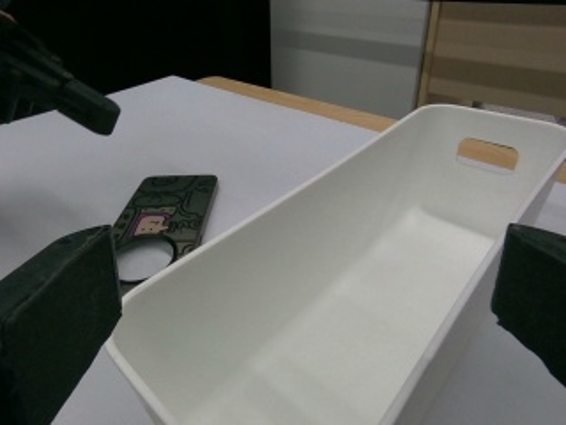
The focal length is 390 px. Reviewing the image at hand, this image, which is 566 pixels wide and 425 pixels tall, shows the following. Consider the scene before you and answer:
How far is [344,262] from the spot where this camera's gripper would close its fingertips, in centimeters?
16.8

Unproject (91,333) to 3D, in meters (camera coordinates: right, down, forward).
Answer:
(-0.040, 0.025, 0.078)

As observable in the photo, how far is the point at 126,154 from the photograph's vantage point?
466 mm

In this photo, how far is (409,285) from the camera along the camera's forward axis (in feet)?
0.89

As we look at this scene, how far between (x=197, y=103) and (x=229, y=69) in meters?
1.04

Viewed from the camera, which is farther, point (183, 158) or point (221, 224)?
point (183, 158)

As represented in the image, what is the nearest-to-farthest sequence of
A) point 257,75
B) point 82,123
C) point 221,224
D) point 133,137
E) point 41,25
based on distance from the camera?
point 82,123
point 221,224
point 133,137
point 41,25
point 257,75

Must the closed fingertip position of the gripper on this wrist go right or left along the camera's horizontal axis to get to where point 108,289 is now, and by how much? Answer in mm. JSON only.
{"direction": "left", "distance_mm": 44}

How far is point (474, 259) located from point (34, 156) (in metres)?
0.50

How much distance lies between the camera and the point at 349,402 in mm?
201

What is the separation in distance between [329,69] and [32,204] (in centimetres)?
152.5

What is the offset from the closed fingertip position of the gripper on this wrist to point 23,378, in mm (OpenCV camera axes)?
(-45, 19, -55)

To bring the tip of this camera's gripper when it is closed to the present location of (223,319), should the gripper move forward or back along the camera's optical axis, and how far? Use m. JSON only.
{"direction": "forward", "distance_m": 0.078}

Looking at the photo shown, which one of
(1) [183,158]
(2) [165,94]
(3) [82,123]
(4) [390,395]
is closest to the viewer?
(4) [390,395]

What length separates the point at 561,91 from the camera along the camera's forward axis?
1229mm

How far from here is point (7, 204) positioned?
379 mm

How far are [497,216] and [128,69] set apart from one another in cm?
125.1

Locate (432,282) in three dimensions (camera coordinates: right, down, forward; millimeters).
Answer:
(104, 49, 272)

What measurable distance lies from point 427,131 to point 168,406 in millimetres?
254

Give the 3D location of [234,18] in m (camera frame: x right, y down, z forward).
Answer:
(-0.192, -0.761, 1.498)

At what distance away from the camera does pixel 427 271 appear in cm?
28.0

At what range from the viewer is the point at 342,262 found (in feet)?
0.89

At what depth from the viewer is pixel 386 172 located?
27.6cm

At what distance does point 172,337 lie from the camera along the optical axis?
167mm

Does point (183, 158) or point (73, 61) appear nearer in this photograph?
point (183, 158)

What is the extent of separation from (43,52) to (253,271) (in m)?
0.24

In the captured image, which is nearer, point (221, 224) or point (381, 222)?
point (381, 222)
